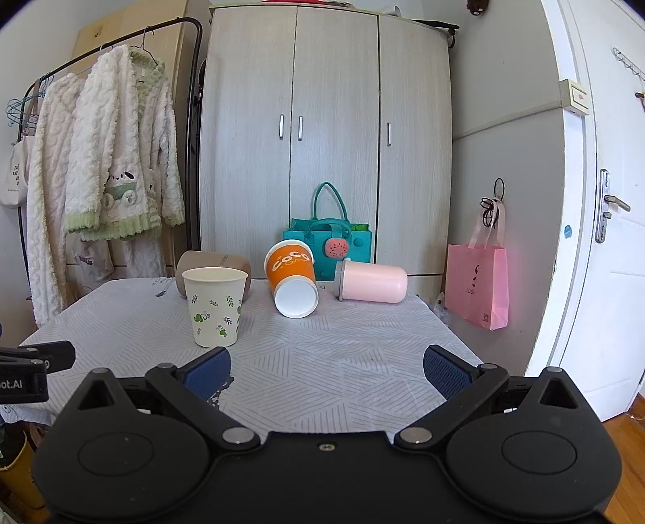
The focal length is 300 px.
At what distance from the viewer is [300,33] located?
0.923 metres

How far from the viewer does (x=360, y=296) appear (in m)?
0.478

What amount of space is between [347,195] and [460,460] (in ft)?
3.884

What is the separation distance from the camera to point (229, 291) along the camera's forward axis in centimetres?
30.8

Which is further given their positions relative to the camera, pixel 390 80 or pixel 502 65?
pixel 390 80

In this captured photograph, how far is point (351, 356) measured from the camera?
1.061 feet

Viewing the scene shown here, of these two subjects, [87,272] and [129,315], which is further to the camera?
[87,272]

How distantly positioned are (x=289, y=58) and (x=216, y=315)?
1.134 m

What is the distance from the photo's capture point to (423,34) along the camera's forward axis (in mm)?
986

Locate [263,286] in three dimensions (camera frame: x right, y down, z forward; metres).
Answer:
(-0.109, 0.012, 0.532)

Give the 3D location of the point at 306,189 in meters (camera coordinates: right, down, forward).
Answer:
(-0.069, -0.354, 1.133)

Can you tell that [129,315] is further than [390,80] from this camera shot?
No

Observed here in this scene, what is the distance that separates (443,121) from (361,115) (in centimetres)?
39.1

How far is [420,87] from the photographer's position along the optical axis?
3.522 ft

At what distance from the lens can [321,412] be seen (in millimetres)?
233

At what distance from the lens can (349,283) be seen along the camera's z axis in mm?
470

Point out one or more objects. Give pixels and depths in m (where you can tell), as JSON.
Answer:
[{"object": "orange cup", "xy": [292, 278], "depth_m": 0.401}, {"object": "door", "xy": [605, 222]}, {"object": "wardrobe", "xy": [327, 141], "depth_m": 1.090}, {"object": "pink bag", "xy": [478, 278], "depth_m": 0.945}, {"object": "teal bag", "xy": [327, 246], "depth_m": 0.973}, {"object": "pink cup", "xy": [373, 282], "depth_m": 0.469}]

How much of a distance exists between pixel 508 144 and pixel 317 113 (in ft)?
2.396
